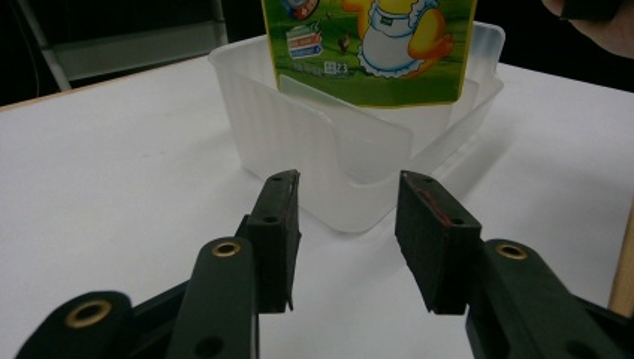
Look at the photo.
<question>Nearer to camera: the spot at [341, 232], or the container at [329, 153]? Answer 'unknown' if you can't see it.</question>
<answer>The container at [329, 153]</answer>
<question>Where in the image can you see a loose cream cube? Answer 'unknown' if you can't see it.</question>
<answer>unknown</answer>
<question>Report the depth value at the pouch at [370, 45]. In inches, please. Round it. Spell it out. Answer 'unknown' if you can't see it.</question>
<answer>Nine inches</answer>
